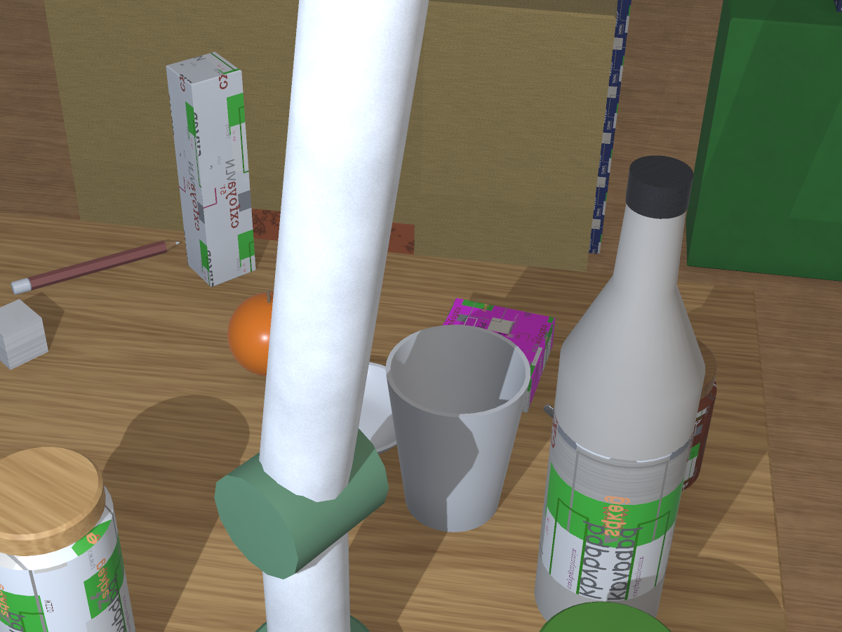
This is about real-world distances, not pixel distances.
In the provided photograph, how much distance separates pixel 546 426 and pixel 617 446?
0.816ft

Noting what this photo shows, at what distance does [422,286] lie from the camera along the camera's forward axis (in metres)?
1.039

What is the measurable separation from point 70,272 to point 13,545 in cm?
44.8

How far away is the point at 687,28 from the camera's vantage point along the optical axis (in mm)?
3372

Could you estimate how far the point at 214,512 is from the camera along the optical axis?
83.3 centimetres

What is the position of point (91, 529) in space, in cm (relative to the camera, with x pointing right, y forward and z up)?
(-16.5, 63.8, -10.7)

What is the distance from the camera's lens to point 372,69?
43.5cm

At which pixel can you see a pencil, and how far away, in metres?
[91,267], 1.038 metres

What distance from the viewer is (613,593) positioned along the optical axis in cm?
72.5

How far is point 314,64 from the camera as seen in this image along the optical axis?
1.441 feet

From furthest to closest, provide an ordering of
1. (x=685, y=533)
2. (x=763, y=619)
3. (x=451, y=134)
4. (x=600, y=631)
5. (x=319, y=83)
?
1. (x=451, y=134)
2. (x=685, y=533)
3. (x=763, y=619)
4. (x=600, y=631)
5. (x=319, y=83)

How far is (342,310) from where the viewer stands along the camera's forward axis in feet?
1.679

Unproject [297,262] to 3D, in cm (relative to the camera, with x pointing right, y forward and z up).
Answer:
(-4.8, 50.0, 2.1)

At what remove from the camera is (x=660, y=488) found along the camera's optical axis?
681 millimetres

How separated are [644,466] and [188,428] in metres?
0.364

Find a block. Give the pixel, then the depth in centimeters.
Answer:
(20, 334), 93.6 centimeters

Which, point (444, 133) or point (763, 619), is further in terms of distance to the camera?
point (444, 133)

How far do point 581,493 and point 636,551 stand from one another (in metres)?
0.051

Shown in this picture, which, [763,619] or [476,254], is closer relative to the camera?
[763,619]
